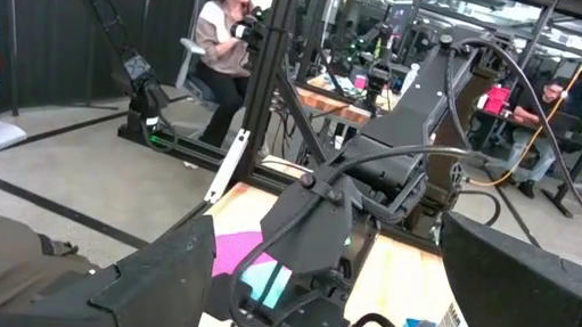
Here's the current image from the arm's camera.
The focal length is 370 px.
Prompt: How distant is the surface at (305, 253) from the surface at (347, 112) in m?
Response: Approx. 1.5 meters

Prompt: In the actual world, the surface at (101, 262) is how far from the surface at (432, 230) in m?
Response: Approx. 1.4 meters

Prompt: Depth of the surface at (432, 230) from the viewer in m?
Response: Approx. 0.7 meters

